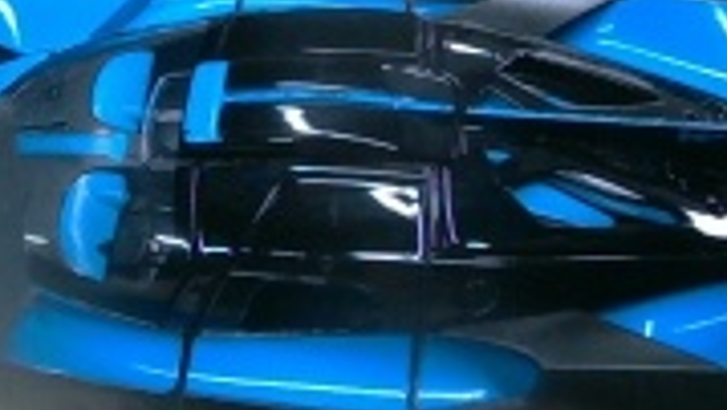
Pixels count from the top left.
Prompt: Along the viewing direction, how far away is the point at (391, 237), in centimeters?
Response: around 9.5 cm

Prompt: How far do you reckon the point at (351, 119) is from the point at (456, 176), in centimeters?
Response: around 1.3 cm

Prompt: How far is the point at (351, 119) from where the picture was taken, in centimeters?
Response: around 9.8 cm

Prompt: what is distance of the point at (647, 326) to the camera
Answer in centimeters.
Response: around 9.6 cm

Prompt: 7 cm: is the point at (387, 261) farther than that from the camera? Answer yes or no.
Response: yes

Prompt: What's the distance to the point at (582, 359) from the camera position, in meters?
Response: around 0.094 m

